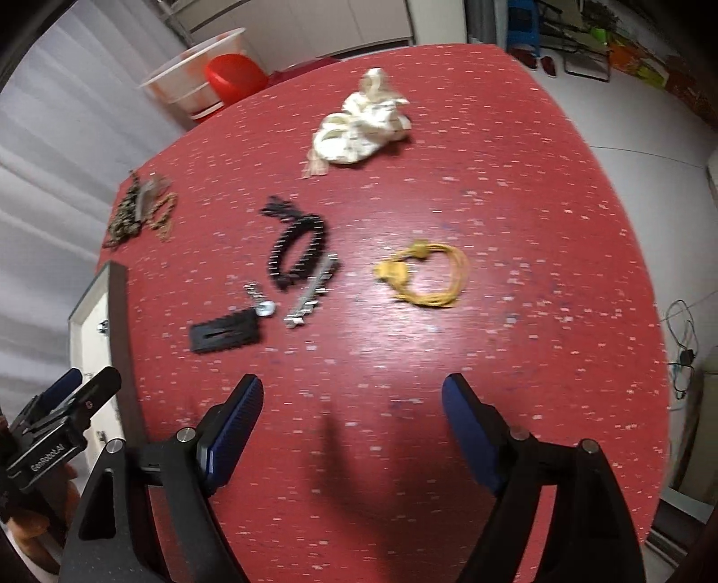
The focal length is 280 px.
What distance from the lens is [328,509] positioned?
6.54 inches

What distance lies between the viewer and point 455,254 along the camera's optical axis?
18.1 cm

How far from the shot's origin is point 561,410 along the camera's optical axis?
0.458 feet

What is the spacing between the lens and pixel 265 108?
0.984 ft

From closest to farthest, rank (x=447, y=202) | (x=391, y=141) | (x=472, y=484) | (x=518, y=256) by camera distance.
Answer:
(x=472, y=484)
(x=518, y=256)
(x=447, y=202)
(x=391, y=141)

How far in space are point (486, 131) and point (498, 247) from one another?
0.128 metres

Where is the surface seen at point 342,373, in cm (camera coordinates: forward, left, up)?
(18.8, 0.6, -4.7)

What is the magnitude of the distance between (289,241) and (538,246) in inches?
7.77

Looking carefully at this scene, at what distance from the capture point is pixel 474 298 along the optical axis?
0.175 meters

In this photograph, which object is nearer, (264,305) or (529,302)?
(529,302)

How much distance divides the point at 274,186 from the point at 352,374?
0.625 ft

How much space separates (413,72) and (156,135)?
38.45 inches

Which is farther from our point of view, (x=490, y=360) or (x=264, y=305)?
(x=264, y=305)

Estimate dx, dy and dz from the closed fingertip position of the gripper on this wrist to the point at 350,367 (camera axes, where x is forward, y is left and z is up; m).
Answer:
(0.058, 0.001, -0.006)

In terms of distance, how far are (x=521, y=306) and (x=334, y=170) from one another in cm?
19.3

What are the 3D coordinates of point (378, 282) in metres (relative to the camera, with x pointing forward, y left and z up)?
(0.196, -0.019, 0.017)

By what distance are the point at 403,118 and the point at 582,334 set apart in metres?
0.228

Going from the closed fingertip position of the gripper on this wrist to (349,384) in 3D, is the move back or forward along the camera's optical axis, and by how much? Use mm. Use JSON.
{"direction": "forward", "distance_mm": 56}

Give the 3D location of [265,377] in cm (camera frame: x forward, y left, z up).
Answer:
(20.3, 6.6, -5.5)

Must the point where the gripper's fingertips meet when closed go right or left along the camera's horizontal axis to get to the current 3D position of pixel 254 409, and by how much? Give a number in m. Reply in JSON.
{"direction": "left", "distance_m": 0.040}

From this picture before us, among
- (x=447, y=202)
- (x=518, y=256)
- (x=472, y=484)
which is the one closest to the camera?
(x=472, y=484)

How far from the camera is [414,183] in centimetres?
20.7

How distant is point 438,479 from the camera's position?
15.3cm

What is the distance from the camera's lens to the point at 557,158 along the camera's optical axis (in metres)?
0.176

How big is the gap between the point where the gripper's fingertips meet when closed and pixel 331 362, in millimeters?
65

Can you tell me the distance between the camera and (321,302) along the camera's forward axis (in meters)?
0.204
